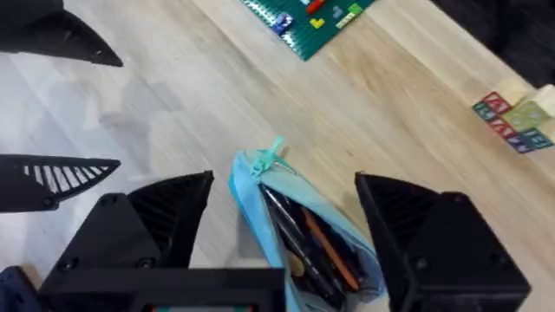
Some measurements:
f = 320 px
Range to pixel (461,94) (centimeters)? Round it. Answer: around 45 centimeters
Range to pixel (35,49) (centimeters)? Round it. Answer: around 26 centimeters
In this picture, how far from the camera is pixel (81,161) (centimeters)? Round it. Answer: around 27 centimeters
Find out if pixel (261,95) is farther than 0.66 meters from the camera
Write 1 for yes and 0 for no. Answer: 0
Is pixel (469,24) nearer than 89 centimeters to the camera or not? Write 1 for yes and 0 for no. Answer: 0
